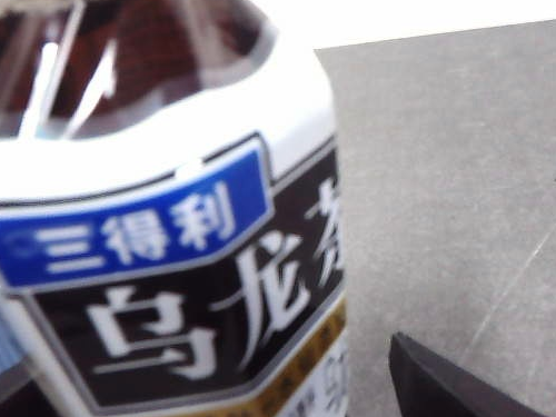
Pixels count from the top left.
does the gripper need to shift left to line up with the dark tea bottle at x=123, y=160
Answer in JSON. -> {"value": true}
